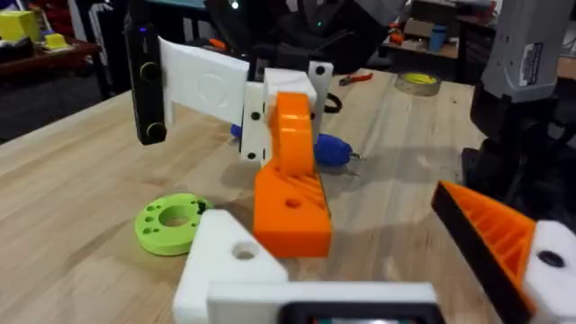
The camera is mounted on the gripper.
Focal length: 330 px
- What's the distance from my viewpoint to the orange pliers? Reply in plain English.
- 83.8 cm or so.
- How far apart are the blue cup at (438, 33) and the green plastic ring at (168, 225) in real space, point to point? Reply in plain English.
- They're about 227.7 cm apart.
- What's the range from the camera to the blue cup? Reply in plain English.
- It's about 213.0 cm away.
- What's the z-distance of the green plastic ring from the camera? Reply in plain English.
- Close to 38.7 cm.
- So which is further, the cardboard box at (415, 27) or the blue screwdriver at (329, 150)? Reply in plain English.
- The cardboard box is further away.
